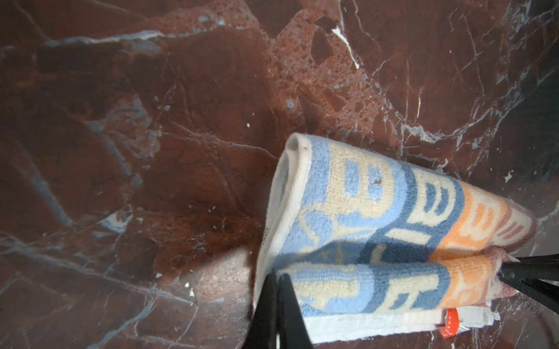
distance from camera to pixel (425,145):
15.4cm
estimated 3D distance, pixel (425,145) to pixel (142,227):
19.7cm
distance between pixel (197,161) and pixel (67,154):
5.2cm
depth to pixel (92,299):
9.5cm
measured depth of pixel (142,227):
9.8cm
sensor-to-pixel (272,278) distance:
8.8cm
